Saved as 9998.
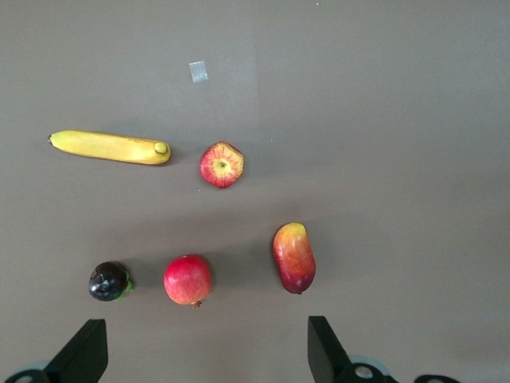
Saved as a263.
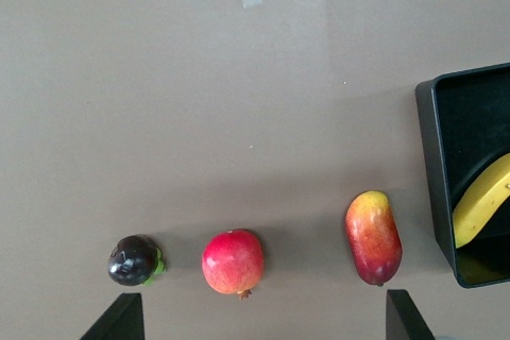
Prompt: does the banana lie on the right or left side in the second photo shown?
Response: Right.

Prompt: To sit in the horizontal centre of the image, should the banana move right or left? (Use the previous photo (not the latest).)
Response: Right.

